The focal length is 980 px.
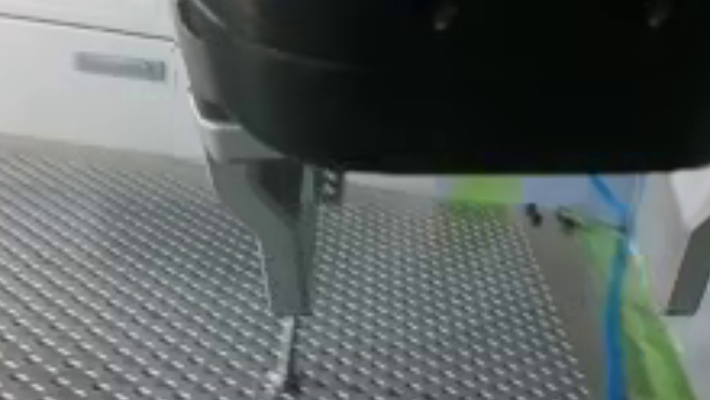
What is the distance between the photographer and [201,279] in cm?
64.4

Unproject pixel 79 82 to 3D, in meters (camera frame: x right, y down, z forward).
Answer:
(-0.367, -0.156, 1.344)

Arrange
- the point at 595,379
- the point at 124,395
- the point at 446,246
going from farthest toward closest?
the point at 446,246 → the point at 595,379 → the point at 124,395

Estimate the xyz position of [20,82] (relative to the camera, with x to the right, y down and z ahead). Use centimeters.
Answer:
(-44.3, -15.5, 134.6)

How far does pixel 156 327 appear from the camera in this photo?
567 mm

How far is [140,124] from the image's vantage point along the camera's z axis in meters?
1.36

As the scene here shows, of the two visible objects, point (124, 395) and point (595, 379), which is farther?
point (595, 379)

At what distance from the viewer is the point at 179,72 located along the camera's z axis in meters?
1.34

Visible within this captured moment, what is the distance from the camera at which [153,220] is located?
0.73 m

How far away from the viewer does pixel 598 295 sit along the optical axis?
0.71 meters

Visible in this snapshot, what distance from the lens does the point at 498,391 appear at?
0.54 metres

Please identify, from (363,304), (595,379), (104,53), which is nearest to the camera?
(595,379)

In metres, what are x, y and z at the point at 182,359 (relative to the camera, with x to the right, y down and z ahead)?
(-0.094, 0.087, 0.533)

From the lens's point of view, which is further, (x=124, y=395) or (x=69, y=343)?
(x=69, y=343)

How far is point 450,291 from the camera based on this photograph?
675 mm

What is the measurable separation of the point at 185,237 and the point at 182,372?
0.677 feet

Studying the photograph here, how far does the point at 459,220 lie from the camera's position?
833mm

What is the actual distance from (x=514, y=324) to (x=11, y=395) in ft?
1.03

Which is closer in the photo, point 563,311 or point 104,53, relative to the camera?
point 563,311

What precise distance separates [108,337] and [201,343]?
0.167ft

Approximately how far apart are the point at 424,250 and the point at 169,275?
0.20 metres

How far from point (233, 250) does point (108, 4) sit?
0.82 metres

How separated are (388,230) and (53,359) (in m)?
0.33
